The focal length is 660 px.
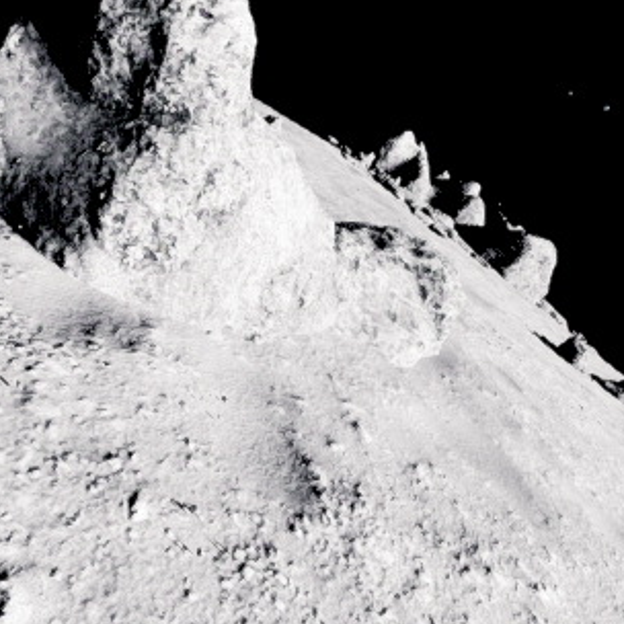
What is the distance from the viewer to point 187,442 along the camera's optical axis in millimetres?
2658

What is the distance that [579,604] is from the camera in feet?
11.8

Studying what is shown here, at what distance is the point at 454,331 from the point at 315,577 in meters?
5.54

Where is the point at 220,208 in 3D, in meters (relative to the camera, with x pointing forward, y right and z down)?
(3.50, -0.50, -0.57)

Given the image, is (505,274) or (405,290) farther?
(505,274)

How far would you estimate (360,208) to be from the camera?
38.1 ft

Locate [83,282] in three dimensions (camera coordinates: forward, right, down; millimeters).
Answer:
(3235, -1145, -159)

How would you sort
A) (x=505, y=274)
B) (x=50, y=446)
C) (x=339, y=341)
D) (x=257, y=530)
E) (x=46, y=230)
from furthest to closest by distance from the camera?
(x=505, y=274), (x=339, y=341), (x=46, y=230), (x=257, y=530), (x=50, y=446)

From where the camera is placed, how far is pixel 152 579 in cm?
199

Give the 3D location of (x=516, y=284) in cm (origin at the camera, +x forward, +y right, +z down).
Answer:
(2744, 829, -129)

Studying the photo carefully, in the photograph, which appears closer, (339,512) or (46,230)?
(339,512)

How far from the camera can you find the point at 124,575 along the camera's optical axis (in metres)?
1.94

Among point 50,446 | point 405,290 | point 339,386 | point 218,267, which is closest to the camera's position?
point 50,446

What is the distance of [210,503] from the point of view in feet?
7.98

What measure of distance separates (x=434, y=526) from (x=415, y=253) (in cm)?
309

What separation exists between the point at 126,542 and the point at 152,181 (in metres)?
1.80

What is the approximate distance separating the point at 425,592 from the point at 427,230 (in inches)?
581

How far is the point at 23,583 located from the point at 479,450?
3.56 meters

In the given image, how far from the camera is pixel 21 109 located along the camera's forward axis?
3211 mm

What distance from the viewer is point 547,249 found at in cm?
2872

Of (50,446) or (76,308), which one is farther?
(76,308)

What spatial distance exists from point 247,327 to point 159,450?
1.48 meters

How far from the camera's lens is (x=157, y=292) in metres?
3.42
